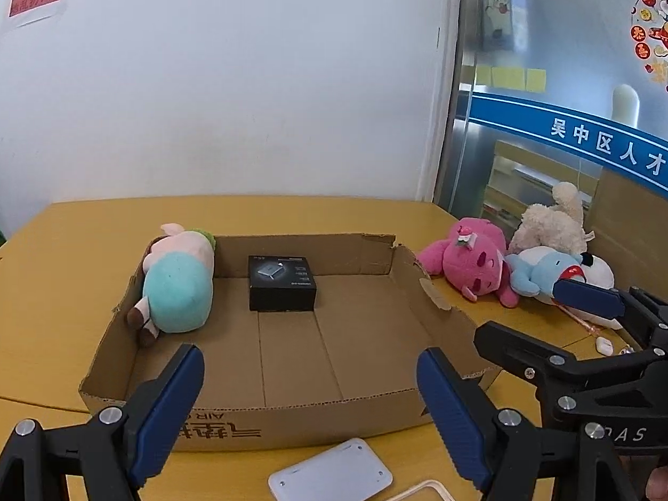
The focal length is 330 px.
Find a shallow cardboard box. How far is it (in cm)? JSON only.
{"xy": [253, 428], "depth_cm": 25.7}
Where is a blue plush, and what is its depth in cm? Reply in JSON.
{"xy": [539, 271], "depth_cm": 51.4}
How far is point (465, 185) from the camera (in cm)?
105.8
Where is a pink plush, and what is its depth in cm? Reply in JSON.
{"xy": [467, 262], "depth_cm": 54.8}
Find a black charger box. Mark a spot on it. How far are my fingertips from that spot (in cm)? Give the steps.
Where the fingertips would meet: pixel (308, 343), depth ~ 13.1 cm
Black charger box: pixel (281, 282), depth ~ 48.2 cm
Forward = object depth - fingertip depth = 48.2 - 13.1 = 35.1 cm
Right of the fingertips ~ -4.1 cm
Down from the fingertips ~ 0.2 cm
Straight-line distance = sqrt(forward**2 + right**2 + down**2) = sqrt(35.1**2 + (-4.1)**2 + 0.2**2) = 35.3 cm
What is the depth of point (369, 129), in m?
0.982
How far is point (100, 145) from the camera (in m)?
0.803
